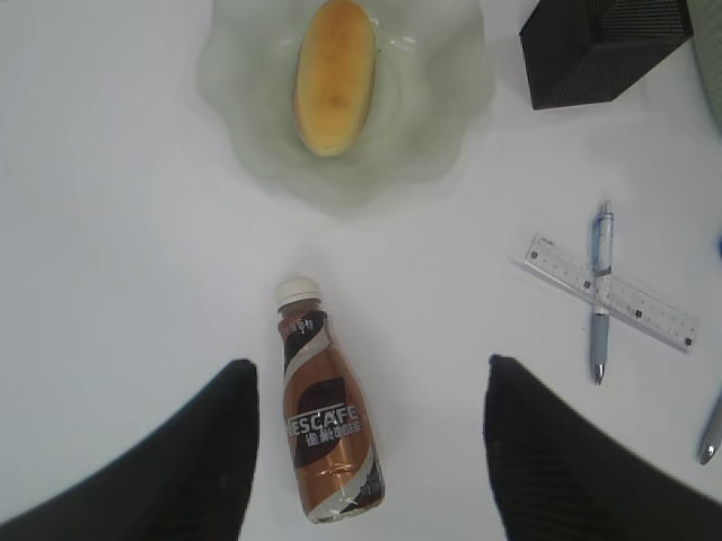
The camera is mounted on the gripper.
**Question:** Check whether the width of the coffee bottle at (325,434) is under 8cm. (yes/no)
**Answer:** Yes

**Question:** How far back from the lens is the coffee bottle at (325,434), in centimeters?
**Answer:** 36.7cm

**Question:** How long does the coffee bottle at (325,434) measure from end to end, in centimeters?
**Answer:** 16.5cm

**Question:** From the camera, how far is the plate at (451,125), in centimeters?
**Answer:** 43.8cm

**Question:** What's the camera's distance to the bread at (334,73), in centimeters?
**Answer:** 39.7cm

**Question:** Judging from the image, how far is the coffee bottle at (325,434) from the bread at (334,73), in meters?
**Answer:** 0.250m

